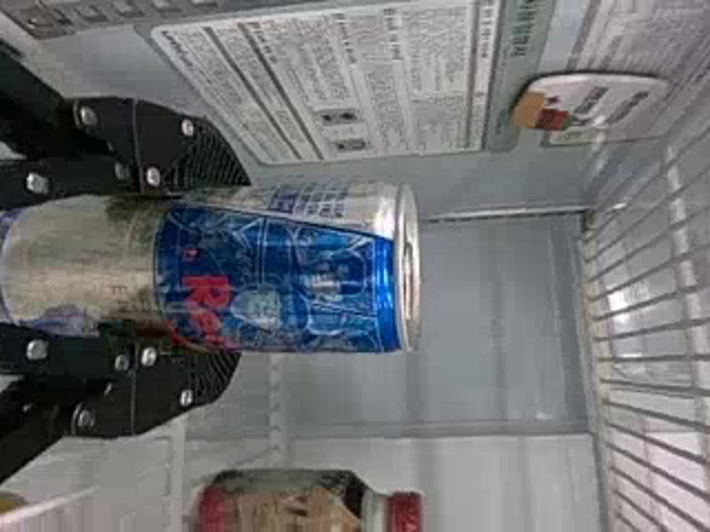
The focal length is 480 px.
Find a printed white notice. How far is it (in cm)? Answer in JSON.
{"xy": [367, 87], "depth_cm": 23.2}
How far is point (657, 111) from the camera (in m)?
0.254
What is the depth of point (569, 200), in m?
0.393
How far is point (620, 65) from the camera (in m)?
0.220
